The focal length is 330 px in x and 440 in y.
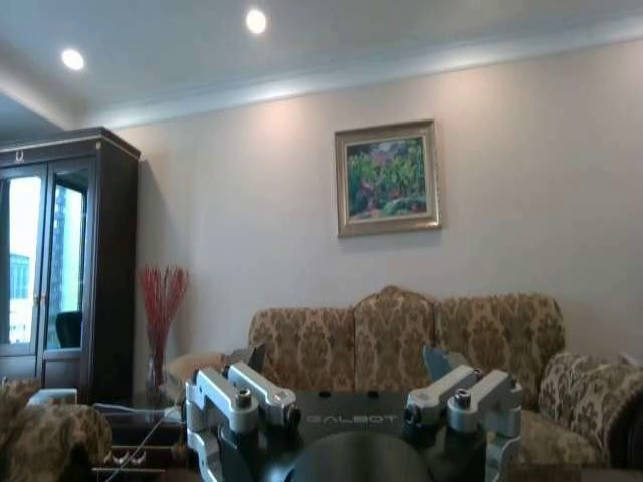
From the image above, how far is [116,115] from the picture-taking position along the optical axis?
3.03 m

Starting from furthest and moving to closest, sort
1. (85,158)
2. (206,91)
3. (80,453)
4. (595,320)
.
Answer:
(206,91) > (85,158) > (595,320) > (80,453)

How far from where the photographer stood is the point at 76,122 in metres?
3.09

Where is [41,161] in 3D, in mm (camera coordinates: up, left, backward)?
(498, 2254, -2567)

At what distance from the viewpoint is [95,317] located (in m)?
2.36

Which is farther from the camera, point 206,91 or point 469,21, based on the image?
point 206,91

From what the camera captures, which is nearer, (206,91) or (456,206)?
(456,206)

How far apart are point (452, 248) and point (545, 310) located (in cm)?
64.5

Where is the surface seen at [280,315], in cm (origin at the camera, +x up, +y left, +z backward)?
(-36.6, 31.2, -226.2)

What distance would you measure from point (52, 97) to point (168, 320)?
1.94 m

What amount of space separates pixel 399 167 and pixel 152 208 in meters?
2.12

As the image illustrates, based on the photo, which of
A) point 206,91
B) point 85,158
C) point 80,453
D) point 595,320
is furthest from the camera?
point 206,91

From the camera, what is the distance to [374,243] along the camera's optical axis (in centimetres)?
249.2

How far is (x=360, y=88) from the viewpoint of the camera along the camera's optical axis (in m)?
2.68

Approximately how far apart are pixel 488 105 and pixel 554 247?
90.4cm

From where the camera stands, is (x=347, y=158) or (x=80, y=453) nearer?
(x=80, y=453)

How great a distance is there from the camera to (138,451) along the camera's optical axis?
1.72 meters

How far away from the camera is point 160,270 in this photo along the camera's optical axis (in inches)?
108.63

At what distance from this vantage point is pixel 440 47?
254.3cm

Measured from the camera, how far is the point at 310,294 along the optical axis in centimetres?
250.8

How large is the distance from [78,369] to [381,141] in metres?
2.56

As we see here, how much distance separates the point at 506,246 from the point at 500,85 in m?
0.94

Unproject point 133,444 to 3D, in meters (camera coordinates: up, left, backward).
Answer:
(-0.803, 1.036, -1.737)
